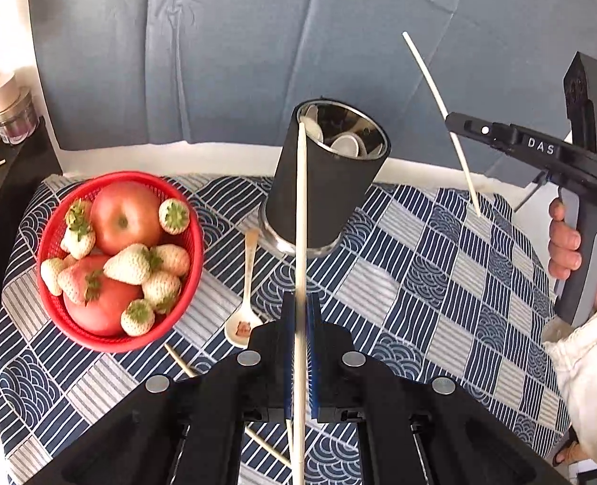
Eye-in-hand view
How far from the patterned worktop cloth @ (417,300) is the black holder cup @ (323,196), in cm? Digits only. 21.3
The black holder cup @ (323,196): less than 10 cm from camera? Nope.
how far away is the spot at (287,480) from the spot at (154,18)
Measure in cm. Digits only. 53.6
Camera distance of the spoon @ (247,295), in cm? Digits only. 31.4
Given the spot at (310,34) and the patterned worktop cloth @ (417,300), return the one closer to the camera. spot at (310,34)
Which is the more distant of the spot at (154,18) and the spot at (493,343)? spot at (493,343)
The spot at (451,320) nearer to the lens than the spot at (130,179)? Nope.
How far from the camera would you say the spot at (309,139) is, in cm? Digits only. 25.3
